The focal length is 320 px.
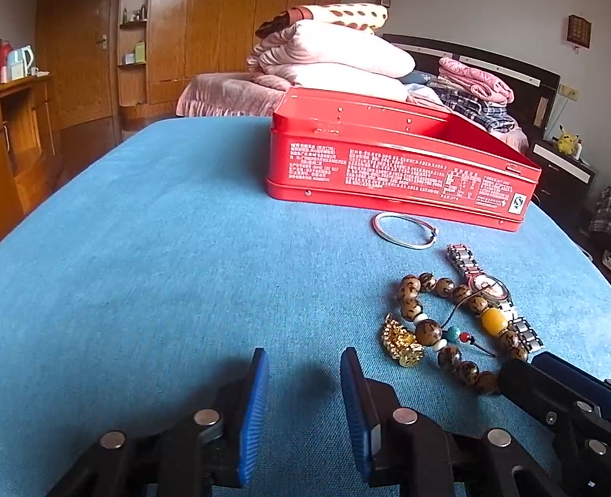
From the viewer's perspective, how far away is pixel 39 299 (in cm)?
13.7

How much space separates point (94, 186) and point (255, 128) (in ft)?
0.822

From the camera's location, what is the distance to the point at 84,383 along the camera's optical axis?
10.4 cm

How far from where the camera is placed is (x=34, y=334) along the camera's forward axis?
4.62 inches

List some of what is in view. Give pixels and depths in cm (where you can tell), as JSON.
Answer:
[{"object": "open red tin", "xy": [397, 159], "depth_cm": 23.2}, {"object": "table", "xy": [124, 254], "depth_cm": 18.0}, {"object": "steel watch", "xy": [492, 293], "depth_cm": 17.0}, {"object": "brown bead bracelet", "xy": [449, 326]}, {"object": "silver bangle", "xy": [404, 230]}]

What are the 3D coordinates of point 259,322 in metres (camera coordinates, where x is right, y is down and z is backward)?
(-0.022, 0.035, -0.148)

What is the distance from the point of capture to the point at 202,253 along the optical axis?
0.188 m

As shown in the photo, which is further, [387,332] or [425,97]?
[425,97]

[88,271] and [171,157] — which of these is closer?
[88,271]

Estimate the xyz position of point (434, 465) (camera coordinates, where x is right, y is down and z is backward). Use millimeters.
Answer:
(29, 47, -53)

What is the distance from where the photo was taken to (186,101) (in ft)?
6.951

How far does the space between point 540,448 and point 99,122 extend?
13.262 feet

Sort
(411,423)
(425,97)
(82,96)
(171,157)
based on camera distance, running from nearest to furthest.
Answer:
(411,423)
(171,157)
(425,97)
(82,96)

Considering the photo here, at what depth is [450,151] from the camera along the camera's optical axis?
225 millimetres

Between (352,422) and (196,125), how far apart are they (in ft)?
1.567

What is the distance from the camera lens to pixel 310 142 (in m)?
0.228

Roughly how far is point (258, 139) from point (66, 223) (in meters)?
0.261

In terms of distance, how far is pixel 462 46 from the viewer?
7.123 feet
